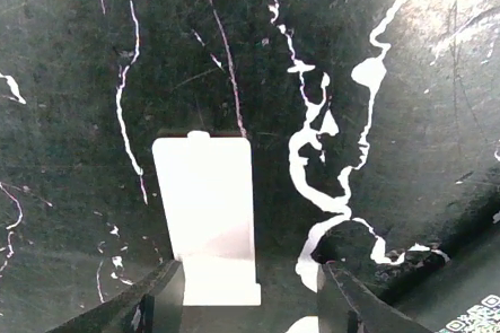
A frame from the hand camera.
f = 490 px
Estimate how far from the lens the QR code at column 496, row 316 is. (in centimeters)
The depth is 14 cm.

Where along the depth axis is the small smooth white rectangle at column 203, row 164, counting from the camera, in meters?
Maybe 0.12 m.

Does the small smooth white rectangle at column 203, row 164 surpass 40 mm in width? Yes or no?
no

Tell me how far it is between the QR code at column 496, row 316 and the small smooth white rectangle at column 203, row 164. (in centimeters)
approx 9 cm

